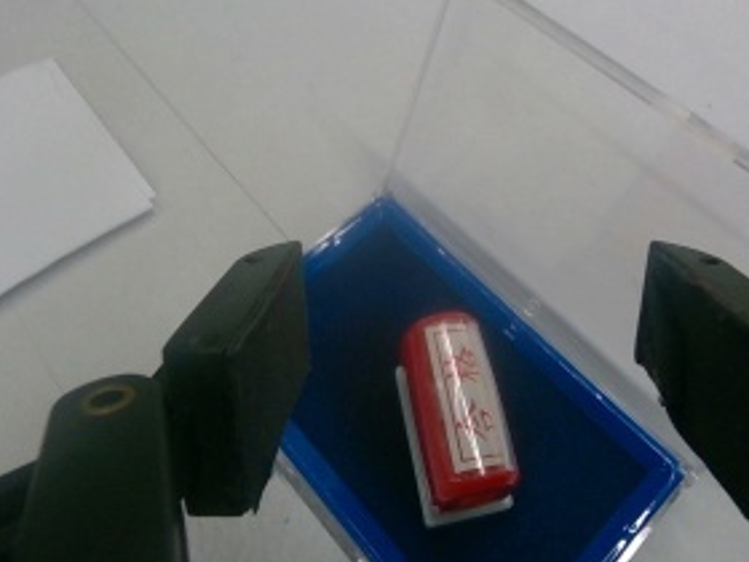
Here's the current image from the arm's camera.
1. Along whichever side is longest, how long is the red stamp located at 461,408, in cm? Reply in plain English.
In real life, the red stamp located at 461,408 is about 5 cm long.
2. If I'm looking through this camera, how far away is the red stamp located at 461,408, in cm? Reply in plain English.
The distance from the camera to the red stamp located at 461,408 is 15 cm.
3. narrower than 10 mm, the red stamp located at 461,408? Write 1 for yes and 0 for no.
0
